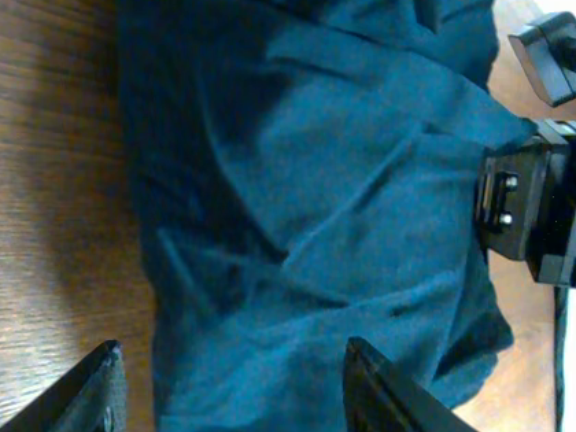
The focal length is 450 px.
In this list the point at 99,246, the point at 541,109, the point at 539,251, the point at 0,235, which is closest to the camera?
the point at 0,235

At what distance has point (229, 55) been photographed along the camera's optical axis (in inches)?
4.95

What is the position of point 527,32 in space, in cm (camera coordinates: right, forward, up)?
(11.9, 23.4, 9.2)

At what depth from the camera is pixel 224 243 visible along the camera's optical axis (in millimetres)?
135

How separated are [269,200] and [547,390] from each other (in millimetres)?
669

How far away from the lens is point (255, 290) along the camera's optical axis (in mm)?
137

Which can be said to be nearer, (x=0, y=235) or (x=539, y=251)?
(x=0, y=235)

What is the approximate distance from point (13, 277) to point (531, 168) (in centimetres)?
24.1

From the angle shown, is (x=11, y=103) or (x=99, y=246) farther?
(x=99, y=246)

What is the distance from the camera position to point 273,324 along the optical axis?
142 millimetres

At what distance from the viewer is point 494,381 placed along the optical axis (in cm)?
47.4

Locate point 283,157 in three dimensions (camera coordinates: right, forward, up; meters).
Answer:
(-0.002, 0.133, 0.018)

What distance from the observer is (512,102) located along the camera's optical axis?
1.716 ft

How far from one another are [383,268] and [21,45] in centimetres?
14.2

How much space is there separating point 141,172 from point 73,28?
0.184 ft

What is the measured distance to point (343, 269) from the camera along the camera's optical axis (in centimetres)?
15.5

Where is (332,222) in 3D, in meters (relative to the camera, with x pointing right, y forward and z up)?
(0.014, 0.149, -0.002)

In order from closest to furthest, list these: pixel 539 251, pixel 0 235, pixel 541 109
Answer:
pixel 0 235 → pixel 539 251 → pixel 541 109

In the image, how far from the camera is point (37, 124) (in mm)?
132

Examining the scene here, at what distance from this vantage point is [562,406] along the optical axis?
701mm

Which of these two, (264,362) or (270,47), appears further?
(264,362)

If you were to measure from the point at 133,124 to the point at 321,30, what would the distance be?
0.209 ft

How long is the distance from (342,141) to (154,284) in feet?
0.247
